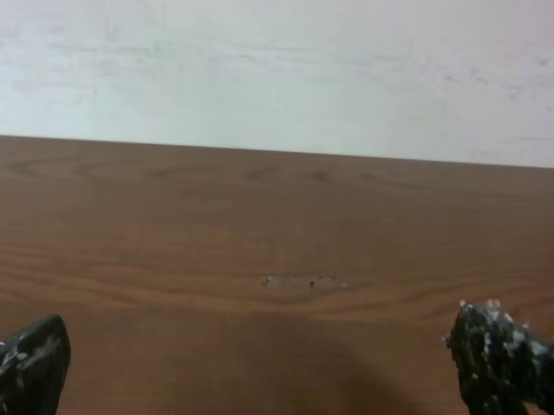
**Left/right offset of the small pale scuff at (301, 281) with respect to the end effector?
Options: right: 4.7 cm | left: 4.7 cm**
right: 4.7 cm

